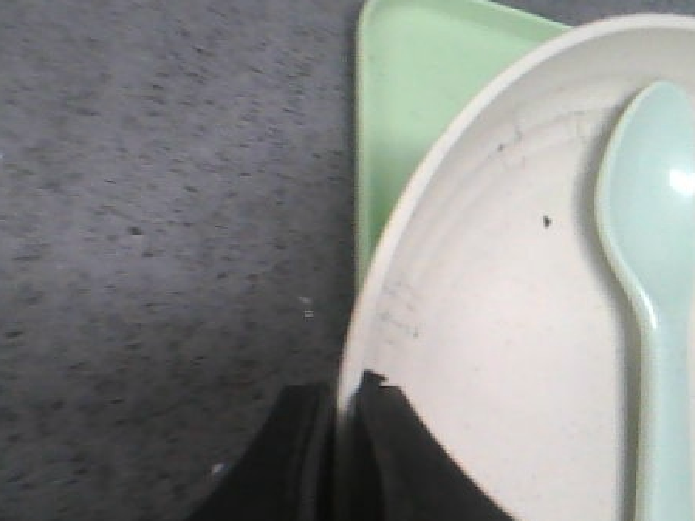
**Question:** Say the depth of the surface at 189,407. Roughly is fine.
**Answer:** It's about 23 centimeters away.

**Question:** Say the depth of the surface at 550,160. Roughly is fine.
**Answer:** It's about 18 centimeters away.

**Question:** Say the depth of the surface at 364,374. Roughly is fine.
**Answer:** It's about 12 centimeters away.

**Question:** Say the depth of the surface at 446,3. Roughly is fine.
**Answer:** It's about 33 centimeters away.

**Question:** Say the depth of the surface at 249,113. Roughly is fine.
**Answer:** It's about 28 centimeters away.

